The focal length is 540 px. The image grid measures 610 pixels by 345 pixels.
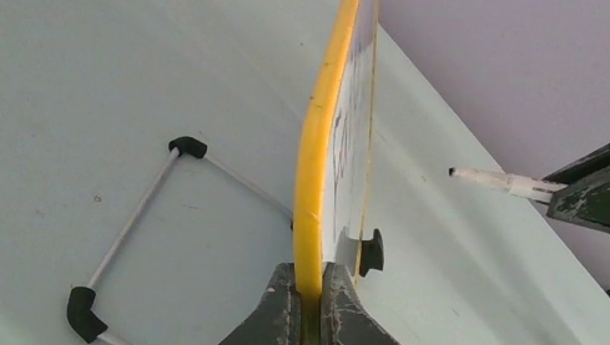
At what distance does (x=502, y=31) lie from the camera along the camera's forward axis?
74.6cm

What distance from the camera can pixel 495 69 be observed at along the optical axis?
762mm

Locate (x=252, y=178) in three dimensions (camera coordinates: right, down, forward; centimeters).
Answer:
(-3.7, 0.5, 38.6)

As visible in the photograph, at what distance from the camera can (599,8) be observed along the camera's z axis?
0.684 metres

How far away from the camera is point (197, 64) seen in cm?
42.9

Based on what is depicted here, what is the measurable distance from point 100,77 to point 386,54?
0.466m

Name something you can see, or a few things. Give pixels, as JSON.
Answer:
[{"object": "wire stand", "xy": [82, 314]}]

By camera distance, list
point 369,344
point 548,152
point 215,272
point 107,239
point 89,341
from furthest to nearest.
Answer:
point 548,152, point 215,272, point 107,239, point 89,341, point 369,344

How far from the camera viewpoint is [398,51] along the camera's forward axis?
0.774 m

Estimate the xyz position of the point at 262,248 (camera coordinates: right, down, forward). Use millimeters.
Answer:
(-27, 50, 349)

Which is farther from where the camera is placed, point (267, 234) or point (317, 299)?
point (267, 234)

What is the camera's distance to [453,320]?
1.466ft

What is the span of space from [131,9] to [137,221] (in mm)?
194

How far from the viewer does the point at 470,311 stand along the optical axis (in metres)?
0.473

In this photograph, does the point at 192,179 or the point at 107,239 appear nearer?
the point at 107,239

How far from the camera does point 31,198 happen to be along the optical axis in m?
0.266

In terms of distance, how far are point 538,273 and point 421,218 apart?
0.714 ft

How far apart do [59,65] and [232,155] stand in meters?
0.123
